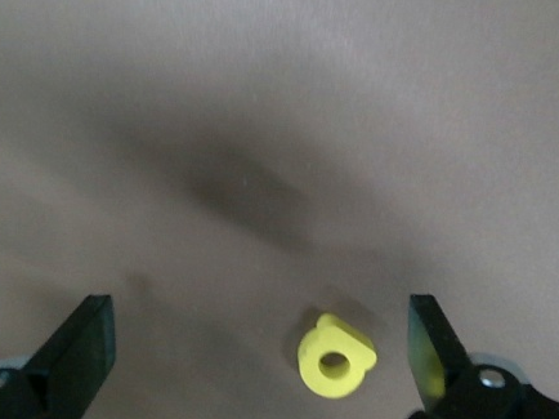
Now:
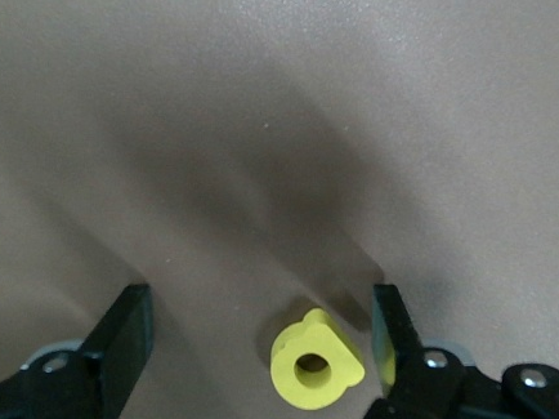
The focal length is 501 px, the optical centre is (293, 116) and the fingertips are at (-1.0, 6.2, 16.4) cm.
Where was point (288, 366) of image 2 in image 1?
[314, 366]
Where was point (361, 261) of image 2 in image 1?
[362, 262]
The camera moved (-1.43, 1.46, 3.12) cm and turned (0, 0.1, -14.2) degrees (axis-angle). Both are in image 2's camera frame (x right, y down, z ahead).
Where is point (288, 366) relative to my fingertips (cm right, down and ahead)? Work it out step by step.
In image 1: (314, 366)
Lens distortion: small
Corrected for the turn = (314, 366) rotated by (0, -0.1, 14.2) degrees = (251, 363)
Parallax in x = 251 - 288 = -37 px
Pixels from centre = 251 - 293 = -42 px
Depth = (focal length * move right - pixels from centre * move ahead) / parallax = (501 * (-1.43) - (-42) * 3.12) / (-37) = (-716.43 - (-131.04)) / (-37) = -585.39 / (-37) = 15.8 cm
Right of the camera = (x - centre x) * depth / focal length = (288 - 293) * 15.8 / 501 = -0.2 cm
Down from the camera = (y - centre y) * depth / focal length = (366 - 116) * 15.8 / 501 = 7.9 cm
Offset = (right, down, depth) - fingertips = (-0.2, 7.9, 15.8) - (-1.0, 6.2, 16.4) = (0.8, 1.7, -0.6) cm
Between the fingers? maybe
